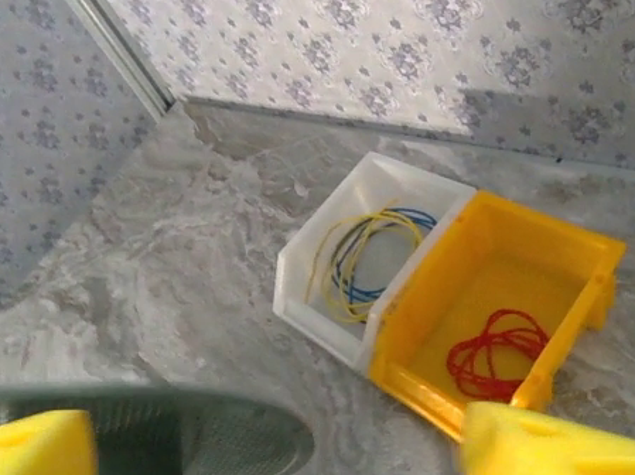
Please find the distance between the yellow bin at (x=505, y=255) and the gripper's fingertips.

44.9 centimetres, roughly.

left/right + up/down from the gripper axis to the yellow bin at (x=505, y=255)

Shift 21.0 centimetres to the right and 16.2 centimetres down.

